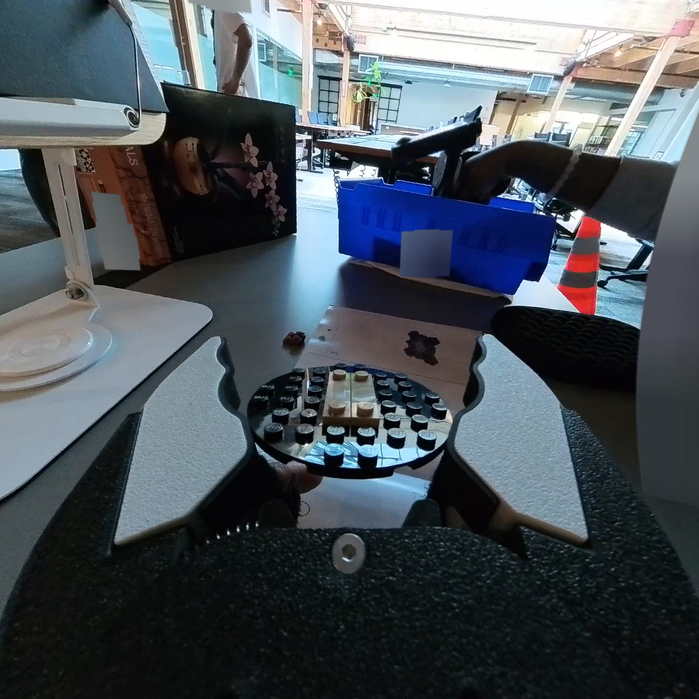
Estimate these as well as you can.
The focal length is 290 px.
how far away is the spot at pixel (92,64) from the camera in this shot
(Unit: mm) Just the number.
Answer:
198
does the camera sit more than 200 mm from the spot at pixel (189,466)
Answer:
No.
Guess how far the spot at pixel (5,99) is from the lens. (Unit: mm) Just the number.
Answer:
144
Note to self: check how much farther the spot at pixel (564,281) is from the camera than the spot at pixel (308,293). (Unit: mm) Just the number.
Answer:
780
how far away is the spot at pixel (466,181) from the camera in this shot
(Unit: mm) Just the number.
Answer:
453
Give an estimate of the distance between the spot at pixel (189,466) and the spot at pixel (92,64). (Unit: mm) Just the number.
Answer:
288
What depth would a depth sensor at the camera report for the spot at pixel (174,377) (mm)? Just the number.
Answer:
97
